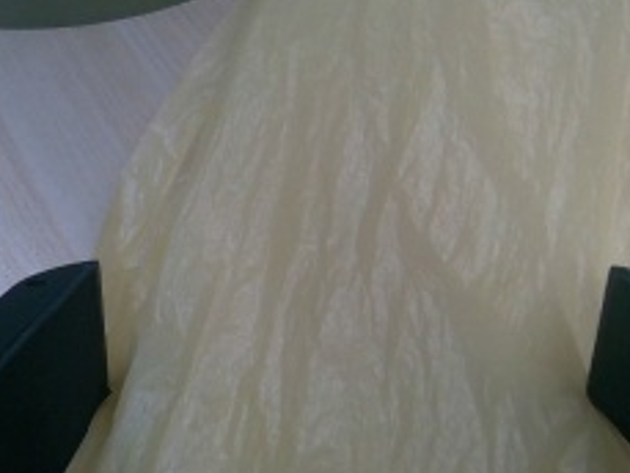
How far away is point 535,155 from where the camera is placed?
0.367ft

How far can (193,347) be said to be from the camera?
89mm

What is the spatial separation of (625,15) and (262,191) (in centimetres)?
10.7

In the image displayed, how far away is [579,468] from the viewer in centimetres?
8.5

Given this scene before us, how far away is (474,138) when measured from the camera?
113mm

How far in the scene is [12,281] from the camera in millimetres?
108

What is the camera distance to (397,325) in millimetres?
94

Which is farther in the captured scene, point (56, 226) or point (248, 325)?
point (56, 226)

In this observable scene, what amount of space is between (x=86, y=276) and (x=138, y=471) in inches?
1.10

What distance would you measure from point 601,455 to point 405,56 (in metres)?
0.08

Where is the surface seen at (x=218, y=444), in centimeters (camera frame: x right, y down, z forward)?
(-1.4, 2.9, 8.3)

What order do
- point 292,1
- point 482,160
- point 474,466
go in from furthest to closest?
1. point 292,1
2. point 482,160
3. point 474,466

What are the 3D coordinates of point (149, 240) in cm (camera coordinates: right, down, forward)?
(-2.8, 0.1, 9.9)

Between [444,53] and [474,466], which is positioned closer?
[474,466]

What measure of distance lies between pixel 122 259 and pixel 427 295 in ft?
0.16

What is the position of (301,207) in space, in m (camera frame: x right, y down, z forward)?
(-0.002, -0.005, 0.102)

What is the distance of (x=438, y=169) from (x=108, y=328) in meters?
0.06

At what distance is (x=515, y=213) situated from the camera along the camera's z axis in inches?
4.09

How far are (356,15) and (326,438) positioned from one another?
0.297ft

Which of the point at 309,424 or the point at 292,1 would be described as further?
the point at 292,1

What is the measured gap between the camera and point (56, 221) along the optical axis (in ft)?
0.38

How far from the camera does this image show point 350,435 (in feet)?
0.28

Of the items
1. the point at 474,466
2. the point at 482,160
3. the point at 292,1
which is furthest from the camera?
the point at 292,1
